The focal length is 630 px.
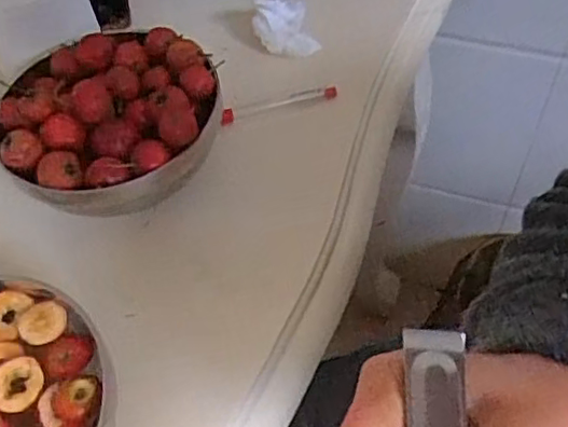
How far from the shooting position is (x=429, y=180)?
961 millimetres

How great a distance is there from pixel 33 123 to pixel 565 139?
2.236ft

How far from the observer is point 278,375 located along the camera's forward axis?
0.38 meters

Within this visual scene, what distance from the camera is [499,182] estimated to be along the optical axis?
3.046 feet

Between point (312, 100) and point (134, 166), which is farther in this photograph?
point (312, 100)

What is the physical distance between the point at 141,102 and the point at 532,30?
0.48 meters

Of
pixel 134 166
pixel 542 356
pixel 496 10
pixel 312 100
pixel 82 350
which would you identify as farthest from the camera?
pixel 496 10

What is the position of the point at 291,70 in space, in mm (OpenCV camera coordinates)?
(6, -117, 513)

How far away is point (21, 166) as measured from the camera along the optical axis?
1.272ft

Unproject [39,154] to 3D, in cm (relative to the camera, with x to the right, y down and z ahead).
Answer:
(-15.0, -3.7, 39.0)

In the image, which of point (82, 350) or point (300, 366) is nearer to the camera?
point (82, 350)

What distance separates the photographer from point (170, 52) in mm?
417

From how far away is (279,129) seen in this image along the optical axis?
494mm

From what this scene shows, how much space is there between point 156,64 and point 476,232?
0.72 m

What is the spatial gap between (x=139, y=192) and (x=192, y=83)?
0.273ft

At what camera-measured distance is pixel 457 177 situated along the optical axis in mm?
942

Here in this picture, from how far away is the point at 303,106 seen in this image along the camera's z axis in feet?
1.61

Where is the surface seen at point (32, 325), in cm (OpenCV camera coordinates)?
(-13.1, 5.8, 33.7)

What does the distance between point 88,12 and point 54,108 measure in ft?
0.40

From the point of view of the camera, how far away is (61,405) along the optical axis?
31.3cm

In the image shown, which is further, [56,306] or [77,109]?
[77,109]

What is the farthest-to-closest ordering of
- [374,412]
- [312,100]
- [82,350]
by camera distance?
1. [312,100]
2. [82,350]
3. [374,412]

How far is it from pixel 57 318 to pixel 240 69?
257 millimetres
